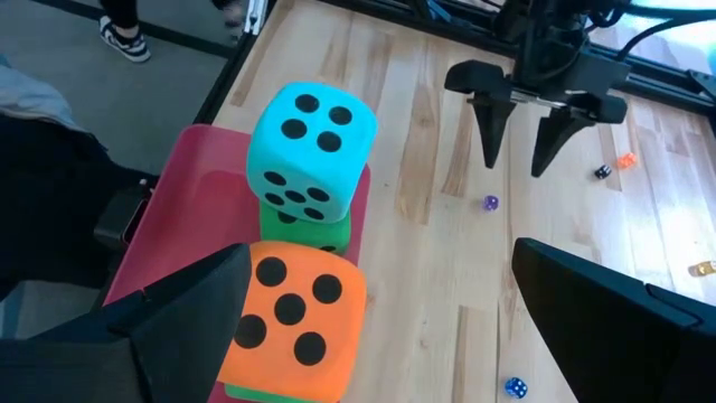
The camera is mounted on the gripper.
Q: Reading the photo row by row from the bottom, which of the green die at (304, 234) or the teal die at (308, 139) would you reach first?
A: The green die.
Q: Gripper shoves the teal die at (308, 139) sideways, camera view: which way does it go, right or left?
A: Left.
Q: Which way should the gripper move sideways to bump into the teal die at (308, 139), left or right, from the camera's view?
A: Left.
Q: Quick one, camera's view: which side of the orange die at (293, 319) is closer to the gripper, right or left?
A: Right.
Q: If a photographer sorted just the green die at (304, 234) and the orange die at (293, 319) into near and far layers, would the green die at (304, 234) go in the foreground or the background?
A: The background.
